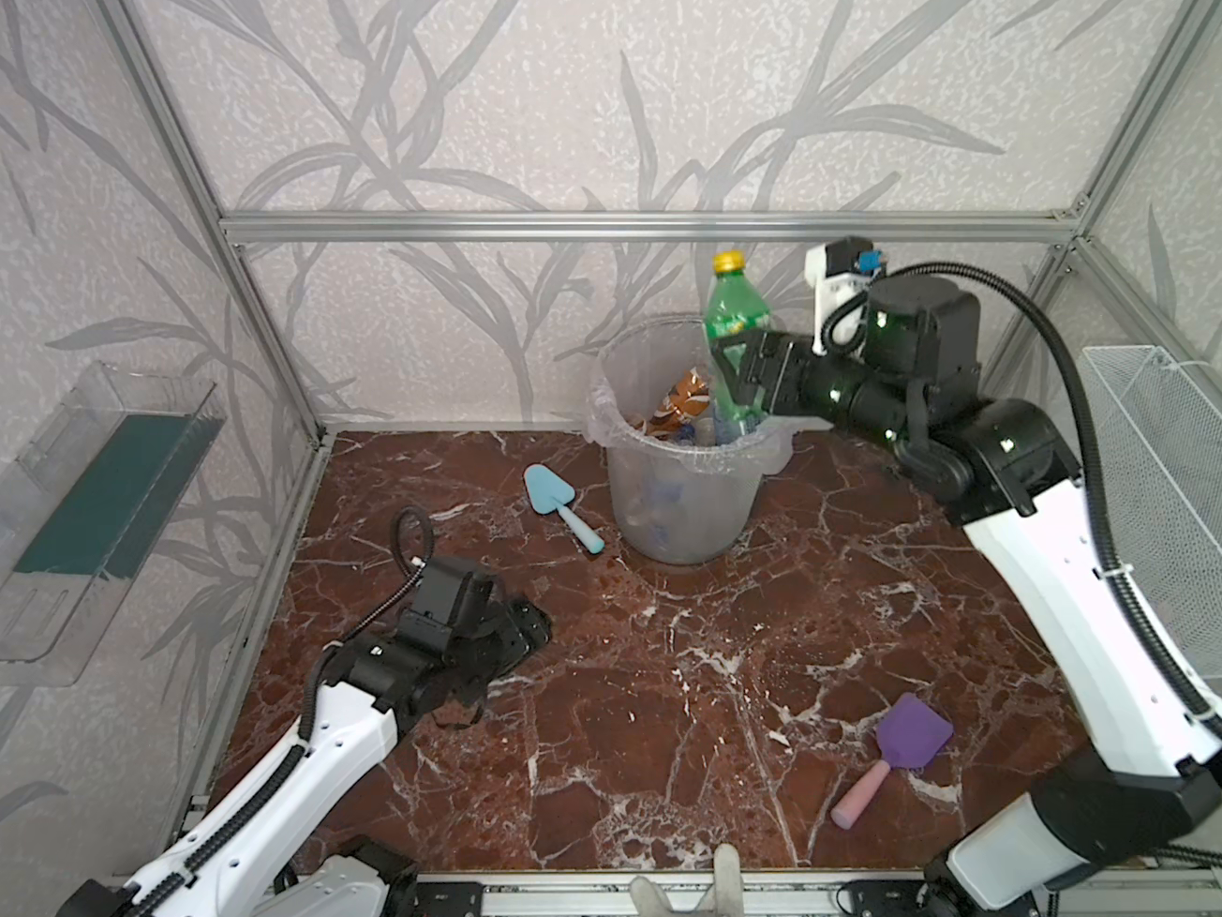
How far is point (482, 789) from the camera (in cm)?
84.6
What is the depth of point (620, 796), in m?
0.84
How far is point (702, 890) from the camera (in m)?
0.78
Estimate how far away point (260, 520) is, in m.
1.12
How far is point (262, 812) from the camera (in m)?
0.45
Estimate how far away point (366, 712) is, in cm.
52.0
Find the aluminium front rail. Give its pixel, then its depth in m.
(536, 913), 0.768 m
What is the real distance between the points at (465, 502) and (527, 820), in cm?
50.9
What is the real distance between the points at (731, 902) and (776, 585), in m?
0.43
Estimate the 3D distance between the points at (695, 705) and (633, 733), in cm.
9.0
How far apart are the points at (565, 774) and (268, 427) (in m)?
0.75
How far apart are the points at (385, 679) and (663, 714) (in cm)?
46.0
